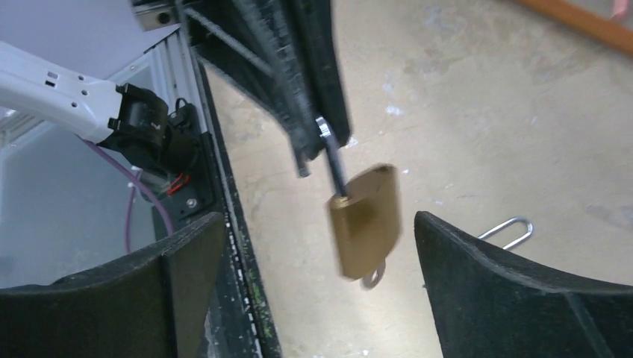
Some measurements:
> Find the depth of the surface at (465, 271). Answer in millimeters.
about 96 mm
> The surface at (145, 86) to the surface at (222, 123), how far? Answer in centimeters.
about 21.8 cm
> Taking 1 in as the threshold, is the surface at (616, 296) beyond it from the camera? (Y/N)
Y
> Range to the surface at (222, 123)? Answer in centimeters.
about 53.1 cm
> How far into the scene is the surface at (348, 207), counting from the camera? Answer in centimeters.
about 14.1 cm
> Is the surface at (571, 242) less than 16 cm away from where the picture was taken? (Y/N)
N
